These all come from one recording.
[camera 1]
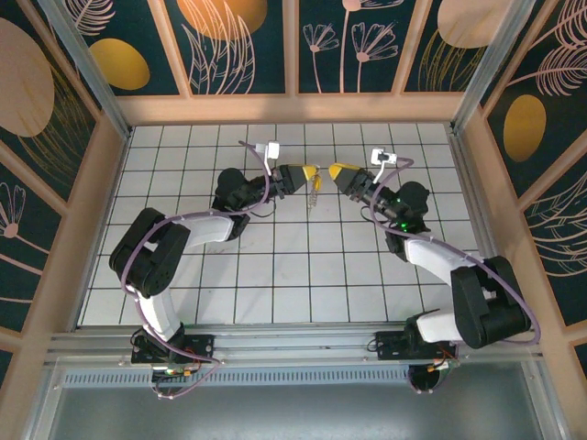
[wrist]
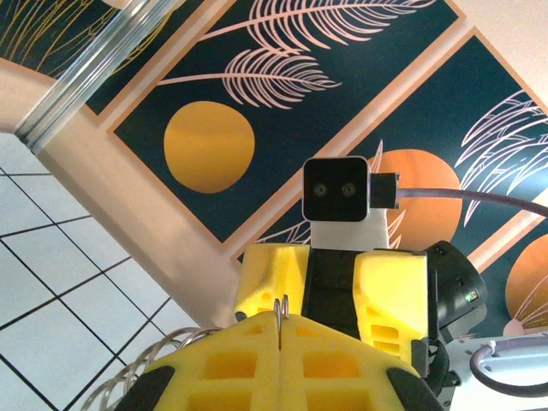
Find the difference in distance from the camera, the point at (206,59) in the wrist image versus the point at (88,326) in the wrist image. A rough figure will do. Relative to the camera, the point at (206,59) in the wrist image is deeper than the point at (88,326) in the wrist image by 23 centimetres.
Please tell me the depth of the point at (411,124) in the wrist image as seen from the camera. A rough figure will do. The depth of the point at (411,124) in the wrist image is 63 centimetres.
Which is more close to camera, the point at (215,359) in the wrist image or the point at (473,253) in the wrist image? In the depth comparison of the point at (215,359) in the wrist image and the point at (473,253) in the wrist image, the closer one is the point at (215,359) in the wrist image.
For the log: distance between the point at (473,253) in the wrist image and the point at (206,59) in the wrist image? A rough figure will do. Measured in 3D, the distance from the point at (473,253) in the wrist image to the point at (206,59) in the wrist image is 64 centimetres.
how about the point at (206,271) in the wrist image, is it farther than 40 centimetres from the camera Yep
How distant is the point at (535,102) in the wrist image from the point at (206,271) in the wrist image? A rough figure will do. The distance of the point at (206,271) in the wrist image from the point at (535,102) in the wrist image is about 70 centimetres.
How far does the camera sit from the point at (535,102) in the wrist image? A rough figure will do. The depth of the point at (535,102) in the wrist image is 62 centimetres.
